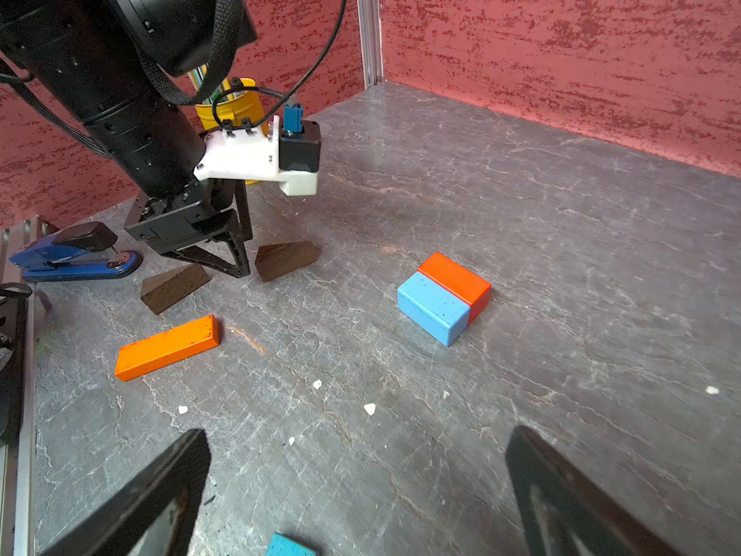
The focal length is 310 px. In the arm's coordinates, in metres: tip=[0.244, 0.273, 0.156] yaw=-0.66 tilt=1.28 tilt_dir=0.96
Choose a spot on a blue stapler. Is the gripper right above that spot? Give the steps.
Blue stapler: at (75, 253)
Where the gripper would land: (387, 538)
Gap right in the image ≈ -0.353 m
Gap up in the image ≈ 0.249 m
Image right, in the arm's axes = (cos(yaw), sin(yaw)) = (cos(-0.66), sin(-0.66)) = (0.790, -0.613)
Image up, in the arm's axes = (-sin(yaw), cos(yaw)) = (0.613, 0.790)
Move = gap right · image right + gap up · image up = -0.353 · (0.790, -0.613) + 0.249 · (0.613, 0.790) = (-0.126, 0.413) m
Goal = tip + move = (0.244, 0.273) + (-0.126, 0.413) = (0.118, 0.686) m
Length of the move = √((-0.126)² + 0.413²) = 0.432 m
Lined up (within 0.02 m)? 0.432 ≥ 0.02, so no
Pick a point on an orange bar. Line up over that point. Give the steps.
Orange bar: at (149, 354)
Where the gripper would land: (387, 538)
Gap right in the image ≈ -0.209 m
Gap up in the image ≈ 0.126 m
Image right, in the arm's axes = (cos(yaw), sin(yaw)) = (cos(-0.66), sin(-0.66)) = (0.790, -0.613)
Image up, in the arm's axes = (-sin(yaw), cos(yaw)) = (0.613, 0.790)
Move = gap right · image right + gap up · image up = -0.209 · (0.790, -0.613) + 0.126 · (0.613, 0.790) = (-0.088, 0.228) m
Goal = tip + move = (0.244, 0.273) + (-0.088, 0.228) = (0.156, 0.501) m
Length of the move = √((-0.088)² + 0.228²) = 0.244 m
Lined up before moving (within 0.02 m)? 0.244 ≥ 0.02, so no
